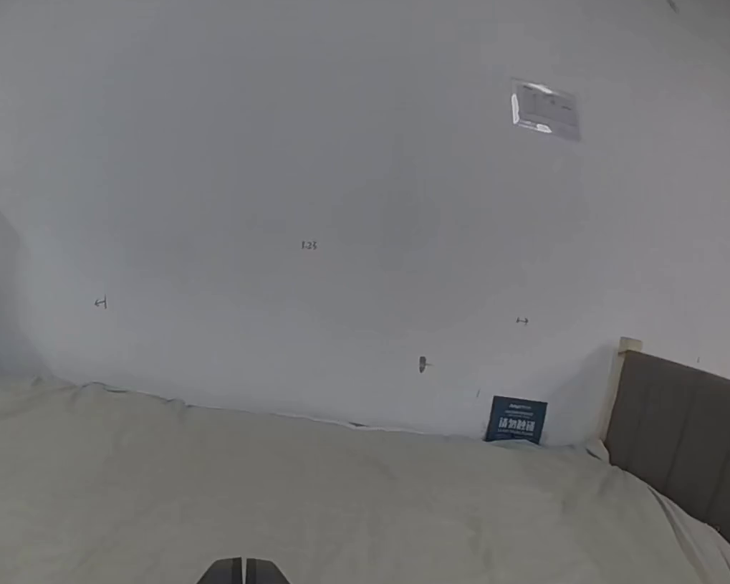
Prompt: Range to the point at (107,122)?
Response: approximately 43.1 in

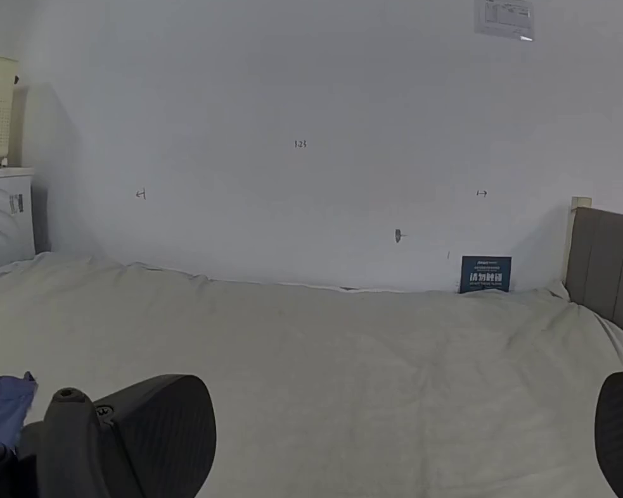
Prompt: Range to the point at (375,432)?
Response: approximately 19.4 in

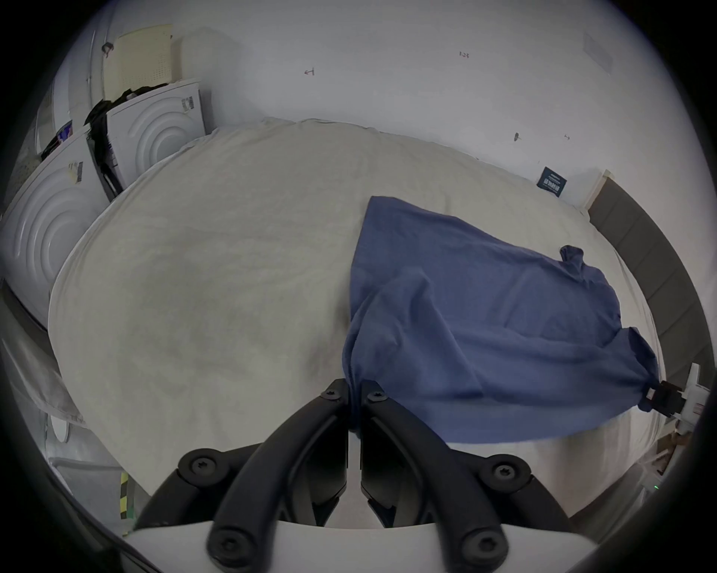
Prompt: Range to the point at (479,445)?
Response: approximately 5.7 in

